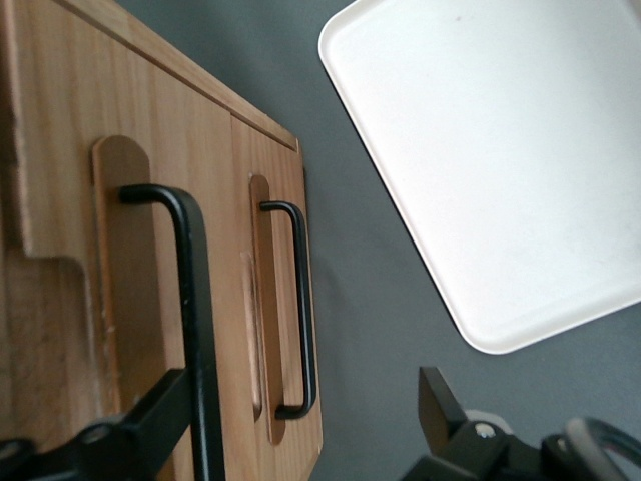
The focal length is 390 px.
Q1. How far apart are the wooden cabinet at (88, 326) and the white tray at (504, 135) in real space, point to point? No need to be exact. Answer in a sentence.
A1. The white tray at (504, 135) lies at a distance from the wooden cabinet at (88, 326) of about 37 cm.

